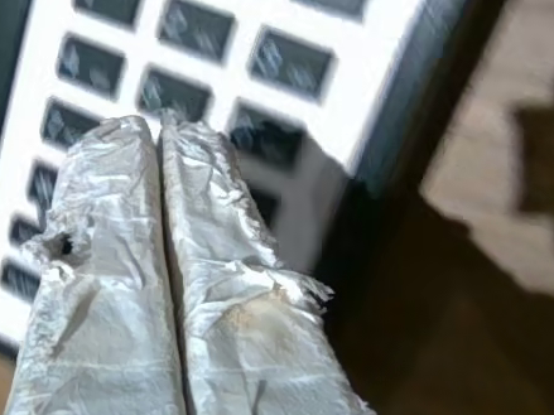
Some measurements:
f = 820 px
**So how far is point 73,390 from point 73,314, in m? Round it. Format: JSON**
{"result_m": 0.01}

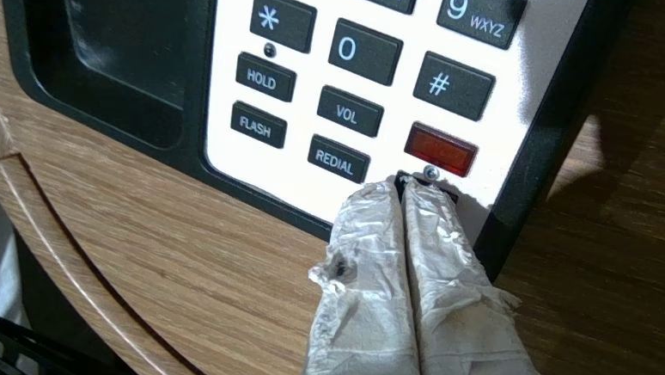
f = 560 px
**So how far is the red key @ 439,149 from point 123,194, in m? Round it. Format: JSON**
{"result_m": 0.13}

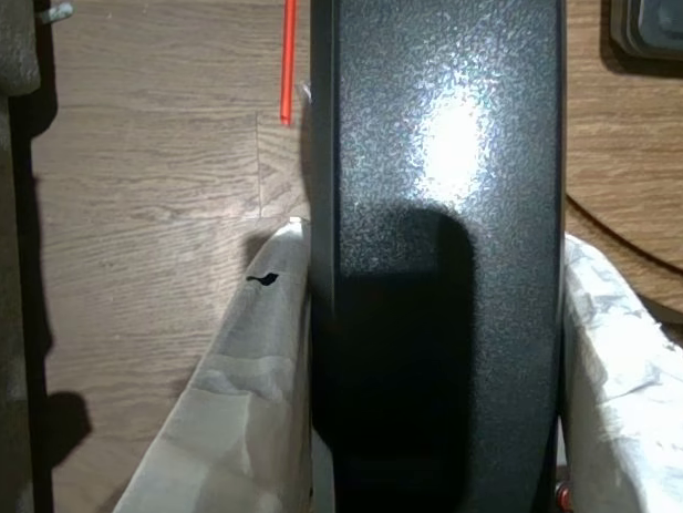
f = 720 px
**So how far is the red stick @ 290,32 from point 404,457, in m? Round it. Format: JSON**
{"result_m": 0.88}

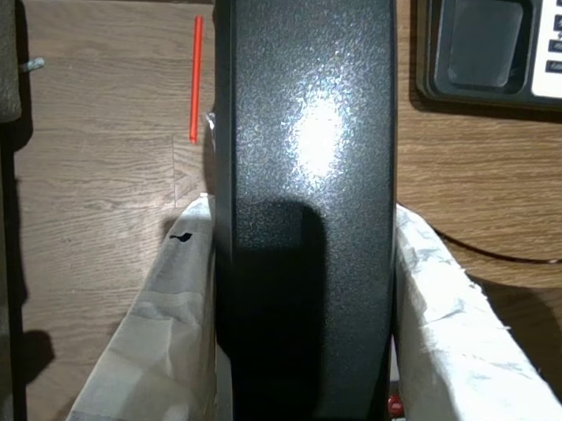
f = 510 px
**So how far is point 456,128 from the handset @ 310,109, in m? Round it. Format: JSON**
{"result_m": 0.32}

